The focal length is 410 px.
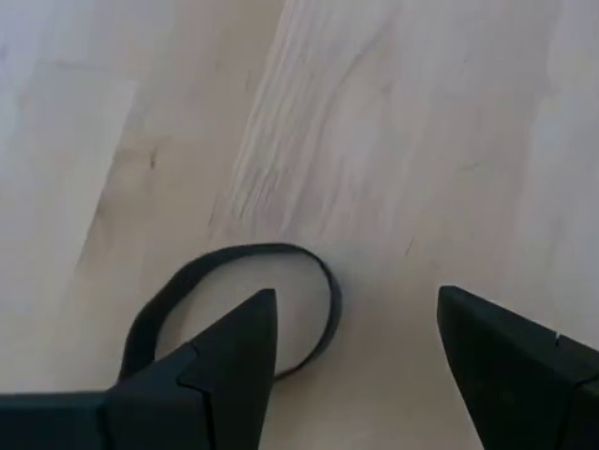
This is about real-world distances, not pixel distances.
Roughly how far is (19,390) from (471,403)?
14.9 centimetres

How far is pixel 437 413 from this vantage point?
0.116 m

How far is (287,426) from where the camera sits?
124 millimetres

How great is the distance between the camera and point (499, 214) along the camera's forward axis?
0.401 feet

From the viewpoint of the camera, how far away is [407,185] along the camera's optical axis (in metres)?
0.130

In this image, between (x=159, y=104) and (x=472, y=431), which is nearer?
(x=472, y=431)

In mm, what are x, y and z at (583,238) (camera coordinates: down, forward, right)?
(4, 116, 85)

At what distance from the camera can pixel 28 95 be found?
0.167 metres

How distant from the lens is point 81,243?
15.0cm

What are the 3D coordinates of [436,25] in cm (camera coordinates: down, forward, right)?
(-6.9, 13.7, 4.7)

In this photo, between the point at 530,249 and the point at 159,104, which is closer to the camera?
the point at 530,249

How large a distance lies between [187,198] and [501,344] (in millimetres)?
109

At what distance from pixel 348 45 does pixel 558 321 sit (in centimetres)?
11.2

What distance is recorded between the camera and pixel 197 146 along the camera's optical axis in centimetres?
14.8

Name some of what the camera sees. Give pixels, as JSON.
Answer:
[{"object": "black band", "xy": [205, 264]}]

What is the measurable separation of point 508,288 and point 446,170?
4.1cm

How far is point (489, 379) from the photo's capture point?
3.09 inches

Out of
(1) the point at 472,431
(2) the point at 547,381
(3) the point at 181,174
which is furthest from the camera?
(3) the point at 181,174
